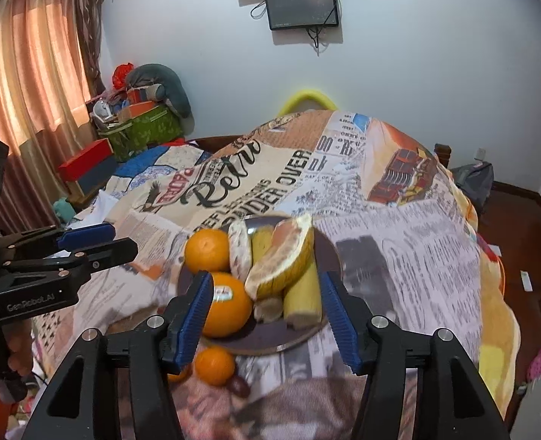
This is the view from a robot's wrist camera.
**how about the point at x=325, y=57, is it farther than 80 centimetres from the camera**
Yes

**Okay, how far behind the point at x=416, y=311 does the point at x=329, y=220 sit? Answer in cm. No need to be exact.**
Approximately 12 centimetres.

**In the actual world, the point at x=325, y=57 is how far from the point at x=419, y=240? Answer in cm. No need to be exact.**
129 centimetres

